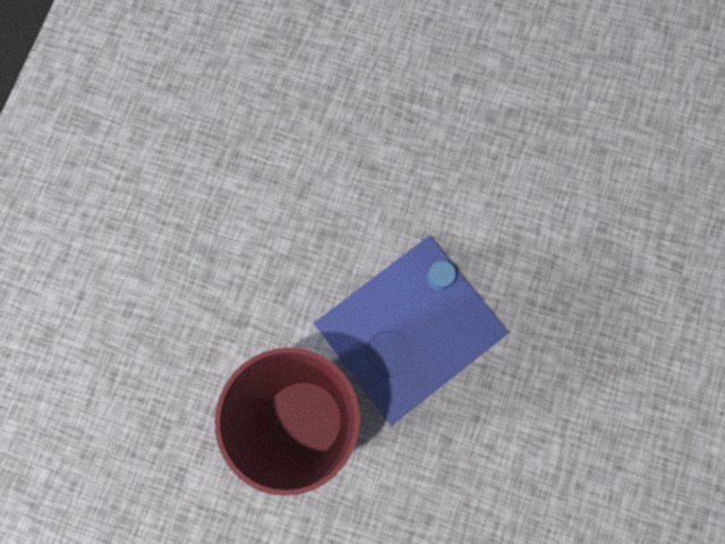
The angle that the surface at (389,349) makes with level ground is 0°.
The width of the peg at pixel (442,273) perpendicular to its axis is 1.8 cm.
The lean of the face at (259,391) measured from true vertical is 7°.
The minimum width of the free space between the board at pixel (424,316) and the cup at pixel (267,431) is 1.7 cm.
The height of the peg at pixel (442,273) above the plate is 1.9 cm.
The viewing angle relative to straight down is 12°.
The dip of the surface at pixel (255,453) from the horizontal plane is 83°.
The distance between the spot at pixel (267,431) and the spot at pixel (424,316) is 14.0 cm.
